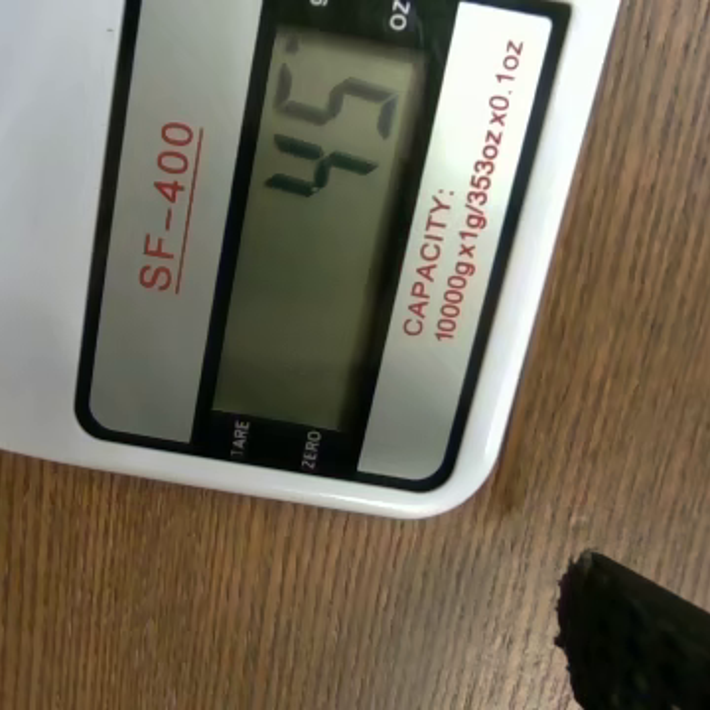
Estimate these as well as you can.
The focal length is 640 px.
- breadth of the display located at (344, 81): 2 centimeters.
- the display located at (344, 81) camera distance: 8 centimeters.
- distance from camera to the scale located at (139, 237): 9 centimeters.
